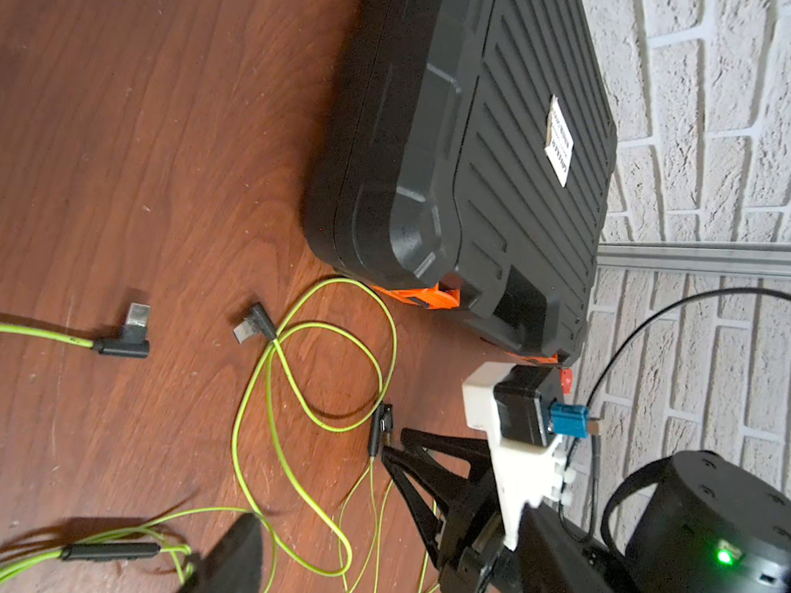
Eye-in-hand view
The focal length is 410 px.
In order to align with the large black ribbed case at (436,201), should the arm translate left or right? Right!
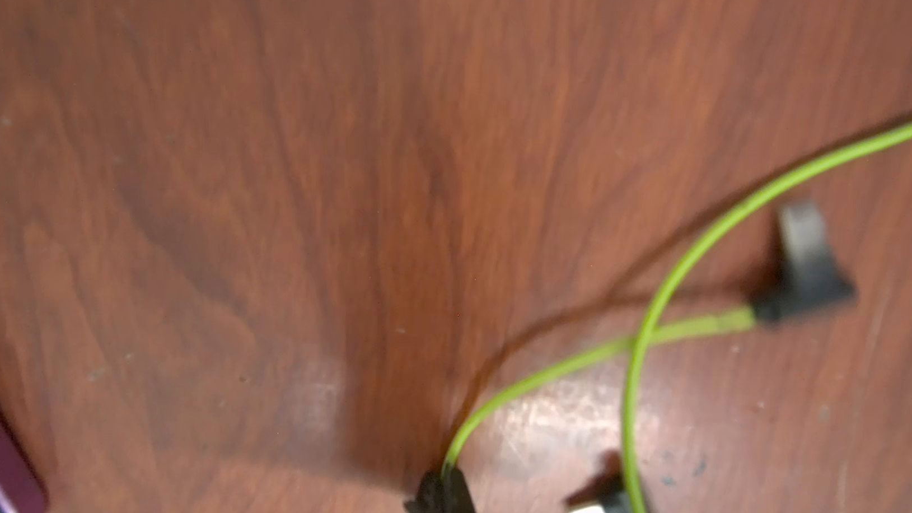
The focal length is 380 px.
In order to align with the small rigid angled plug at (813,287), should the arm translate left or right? Right!
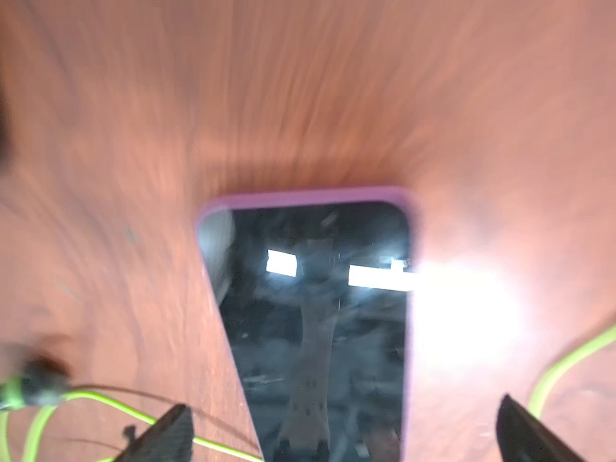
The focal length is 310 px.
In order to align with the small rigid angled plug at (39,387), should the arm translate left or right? Left!
